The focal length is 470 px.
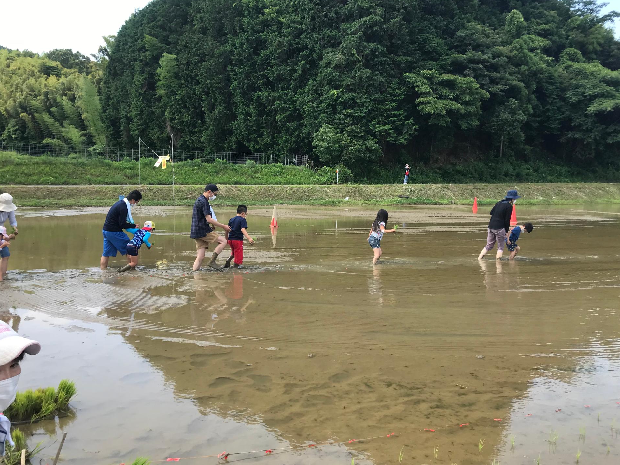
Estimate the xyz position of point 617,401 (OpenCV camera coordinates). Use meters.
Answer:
(2.60, 1.43, 4.02)

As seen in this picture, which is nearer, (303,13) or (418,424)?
(418,424)

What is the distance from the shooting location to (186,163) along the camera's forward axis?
3569 centimetres

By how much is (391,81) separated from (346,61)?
4.34m

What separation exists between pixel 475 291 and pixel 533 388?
3.69 m

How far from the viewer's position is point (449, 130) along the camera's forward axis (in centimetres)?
4089

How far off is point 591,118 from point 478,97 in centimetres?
1377

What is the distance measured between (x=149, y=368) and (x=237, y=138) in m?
41.0

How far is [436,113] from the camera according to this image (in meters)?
37.2

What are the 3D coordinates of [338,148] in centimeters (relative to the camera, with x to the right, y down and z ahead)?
(217, -633, 3578)

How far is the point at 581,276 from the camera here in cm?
898

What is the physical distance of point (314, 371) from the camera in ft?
15.2

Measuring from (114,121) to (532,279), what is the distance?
54.4 meters

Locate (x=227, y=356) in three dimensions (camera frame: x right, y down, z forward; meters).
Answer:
(-0.86, 1.29, 4.97)

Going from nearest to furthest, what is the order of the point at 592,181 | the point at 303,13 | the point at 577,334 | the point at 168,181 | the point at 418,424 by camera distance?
the point at 418,424 < the point at 577,334 < the point at 168,181 < the point at 303,13 < the point at 592,181

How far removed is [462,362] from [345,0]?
41243 mm

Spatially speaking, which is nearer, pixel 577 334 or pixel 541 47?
pixel 577 334

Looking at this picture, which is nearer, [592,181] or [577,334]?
[577,334]

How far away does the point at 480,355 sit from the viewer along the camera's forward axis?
5.02 metres

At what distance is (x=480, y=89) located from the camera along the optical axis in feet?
128

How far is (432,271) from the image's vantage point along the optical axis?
371 inches

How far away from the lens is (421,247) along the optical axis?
41.8 ft

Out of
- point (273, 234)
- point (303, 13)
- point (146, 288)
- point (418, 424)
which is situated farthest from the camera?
point (303, 13)
